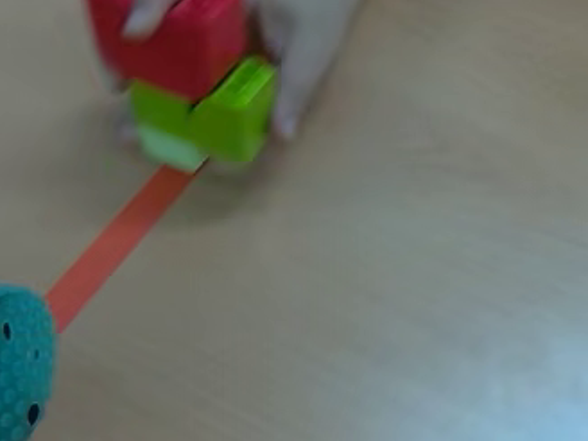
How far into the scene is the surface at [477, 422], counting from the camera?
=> It's roughly 33.0 centimetres from the lens.
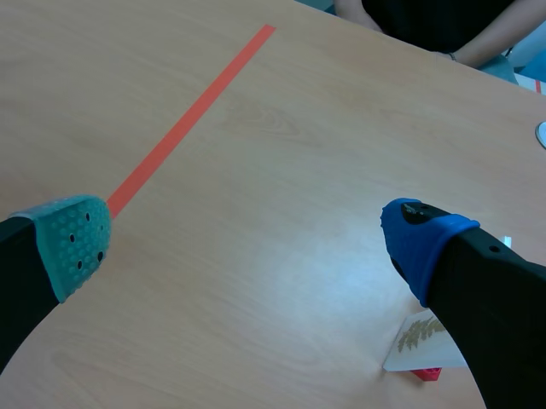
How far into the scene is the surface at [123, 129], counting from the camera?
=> It's roughly 40.3 centimetres from the lens.
